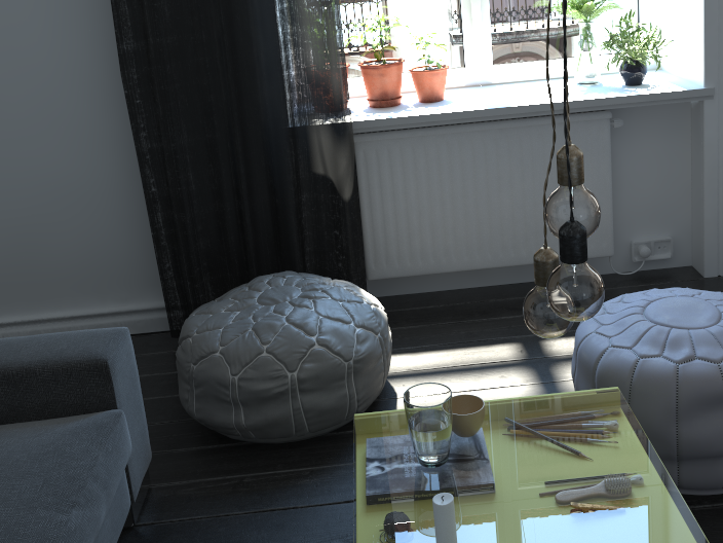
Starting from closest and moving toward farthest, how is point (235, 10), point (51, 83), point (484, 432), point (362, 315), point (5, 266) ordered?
point (362, 315) < point (235, 10) < point (51, 83) < point (5, 266) < point (484, 432)

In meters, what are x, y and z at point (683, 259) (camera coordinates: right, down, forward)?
(1.33, -0.05, 3.70)

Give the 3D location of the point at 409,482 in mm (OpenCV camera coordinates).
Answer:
(591, 2545, 11384)

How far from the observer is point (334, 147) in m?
3.25

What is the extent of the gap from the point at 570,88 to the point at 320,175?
1.08 meters

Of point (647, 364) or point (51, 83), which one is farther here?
point (51, 83)

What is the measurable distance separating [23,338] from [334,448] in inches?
36.0

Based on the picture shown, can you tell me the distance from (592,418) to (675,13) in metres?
7.30

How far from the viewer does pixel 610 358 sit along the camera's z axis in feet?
7.65

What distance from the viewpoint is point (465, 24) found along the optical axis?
370 cm

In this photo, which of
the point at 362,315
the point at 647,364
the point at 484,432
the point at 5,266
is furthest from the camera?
the point at 484,432

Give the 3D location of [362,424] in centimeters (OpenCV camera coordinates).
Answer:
(2, 191, 1181)

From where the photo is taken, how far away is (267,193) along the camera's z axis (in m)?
3.35

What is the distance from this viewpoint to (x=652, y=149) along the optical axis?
3.53 metres

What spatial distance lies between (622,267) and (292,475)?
177 centimetres

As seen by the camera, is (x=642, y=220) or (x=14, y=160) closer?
(x=14, y=160)

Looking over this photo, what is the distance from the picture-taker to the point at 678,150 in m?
3.53

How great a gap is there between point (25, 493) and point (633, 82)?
260cm

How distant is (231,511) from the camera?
249 cm

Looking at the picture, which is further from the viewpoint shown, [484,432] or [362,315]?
[484,432]

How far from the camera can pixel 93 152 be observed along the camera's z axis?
3.41 metres

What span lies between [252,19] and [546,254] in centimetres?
215

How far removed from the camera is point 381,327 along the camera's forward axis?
2.85m
